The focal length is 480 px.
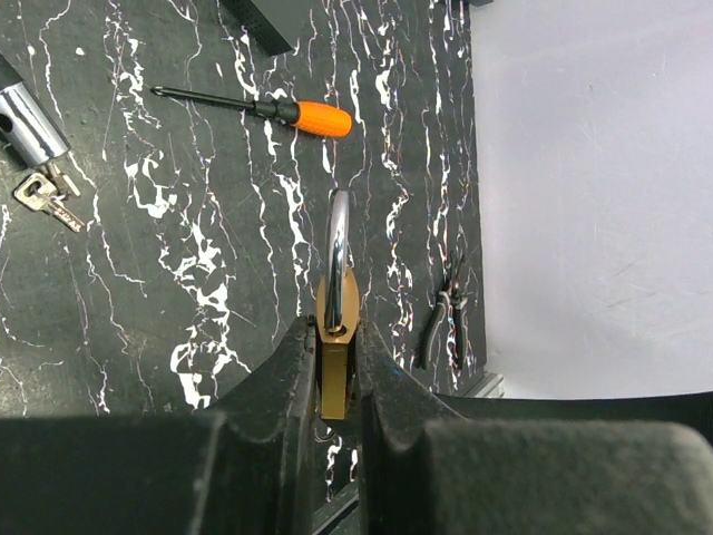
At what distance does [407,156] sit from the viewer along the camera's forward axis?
57.5 cm

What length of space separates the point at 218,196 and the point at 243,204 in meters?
0.02

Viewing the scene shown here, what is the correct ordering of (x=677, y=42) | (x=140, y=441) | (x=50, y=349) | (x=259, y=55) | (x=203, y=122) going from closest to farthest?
1. (x=140, y=441)
2. (x=50, y=349)
3. (x=203, y=122)
4. (x=259, y=55)
5. (x=677, y=42)

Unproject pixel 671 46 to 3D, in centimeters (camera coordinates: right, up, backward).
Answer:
(38.3, 26.9, -59.3)

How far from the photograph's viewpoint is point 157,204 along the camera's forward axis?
326mm

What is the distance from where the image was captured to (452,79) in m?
0.66

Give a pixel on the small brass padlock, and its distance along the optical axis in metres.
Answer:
(337, 323), 0.136 metres

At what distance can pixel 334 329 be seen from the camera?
0.14m

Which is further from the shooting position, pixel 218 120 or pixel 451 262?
pixel 451 262

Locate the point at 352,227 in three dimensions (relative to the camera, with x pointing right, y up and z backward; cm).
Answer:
(-0.4, 4.1, -49.9)

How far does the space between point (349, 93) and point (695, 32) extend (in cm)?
43.2

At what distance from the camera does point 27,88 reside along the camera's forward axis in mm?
243

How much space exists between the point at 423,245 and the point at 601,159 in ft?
0.91

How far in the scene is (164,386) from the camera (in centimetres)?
33.6

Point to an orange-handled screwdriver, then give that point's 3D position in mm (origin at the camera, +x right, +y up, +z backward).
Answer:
(309, 115), at (-41, 130, -411)

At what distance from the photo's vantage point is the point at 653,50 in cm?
60.4

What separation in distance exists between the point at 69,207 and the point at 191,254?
0.290 ft

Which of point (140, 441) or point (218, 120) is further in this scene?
point (218, 120)

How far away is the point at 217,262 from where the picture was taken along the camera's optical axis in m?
0.37
